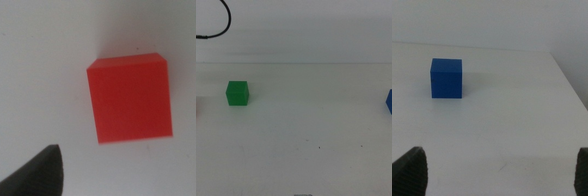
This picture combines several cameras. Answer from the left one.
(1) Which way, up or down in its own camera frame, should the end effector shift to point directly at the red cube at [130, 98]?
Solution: up
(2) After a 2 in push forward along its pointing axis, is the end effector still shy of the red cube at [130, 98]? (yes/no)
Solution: No
